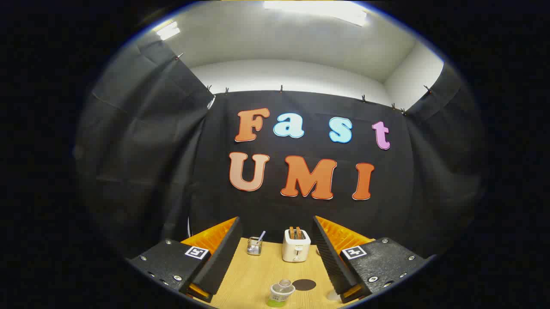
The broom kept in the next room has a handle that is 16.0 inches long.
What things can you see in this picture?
Gripper jaws, a table, a toaster, small containers, colorful letters, black curtains
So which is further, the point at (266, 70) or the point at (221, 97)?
the point at (266, 70)
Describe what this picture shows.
A fisheye view shows two gripper jaws over a wooden table with a few small items, in front of black curtains with colorful letters on them.
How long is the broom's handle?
16.0 inches
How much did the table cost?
The photo doesn't show the table's price, so I can't tell.
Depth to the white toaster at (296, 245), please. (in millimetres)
566 mm
